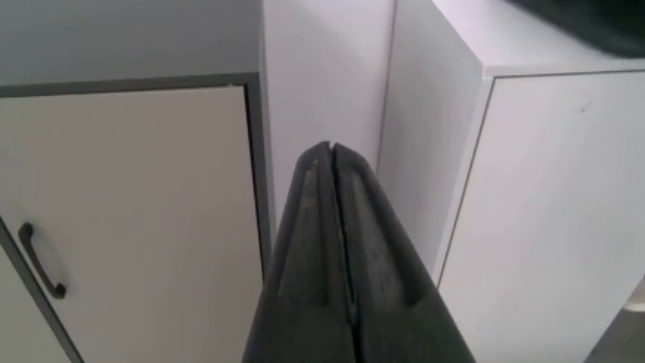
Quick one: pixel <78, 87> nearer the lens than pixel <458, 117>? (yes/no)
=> Yes
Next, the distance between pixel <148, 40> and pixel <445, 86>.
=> Looks like 0.26 m.
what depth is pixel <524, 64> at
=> Its depth is about 0.37 m.
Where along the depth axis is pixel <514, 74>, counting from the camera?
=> Roughly 0.37 m.
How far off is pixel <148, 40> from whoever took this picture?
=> Maybe 0.40 m.
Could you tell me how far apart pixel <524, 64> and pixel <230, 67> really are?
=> Just about 0.22 m.
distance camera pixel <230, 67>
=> Close to 0.36 m.
